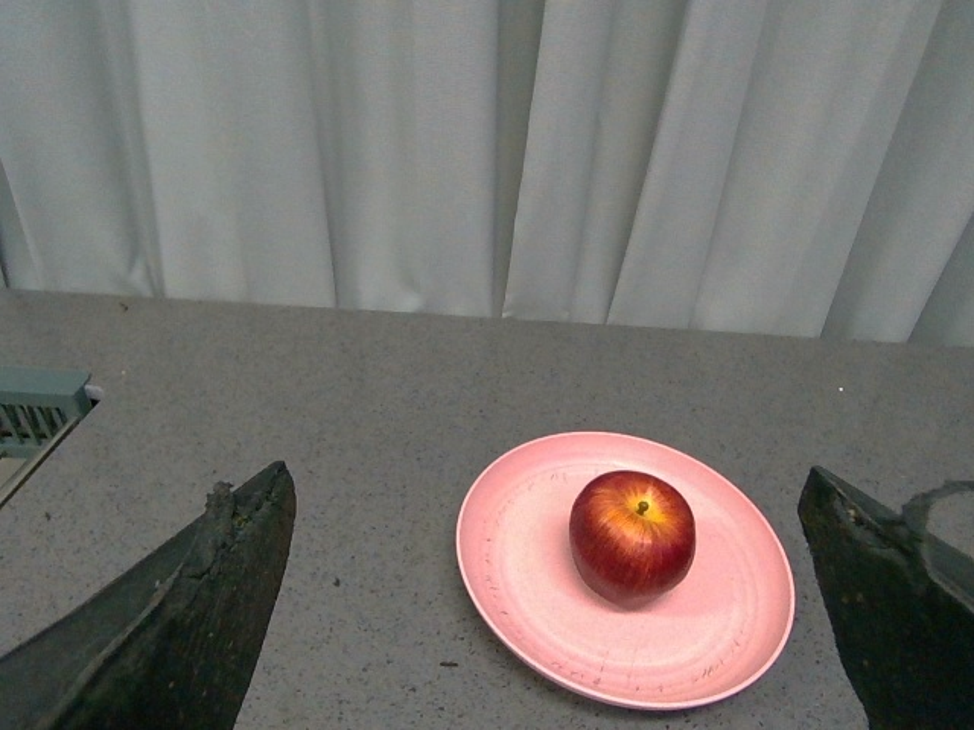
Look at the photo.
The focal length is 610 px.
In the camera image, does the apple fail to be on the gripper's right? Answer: no
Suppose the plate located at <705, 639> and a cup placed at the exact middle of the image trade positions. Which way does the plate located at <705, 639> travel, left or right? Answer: left
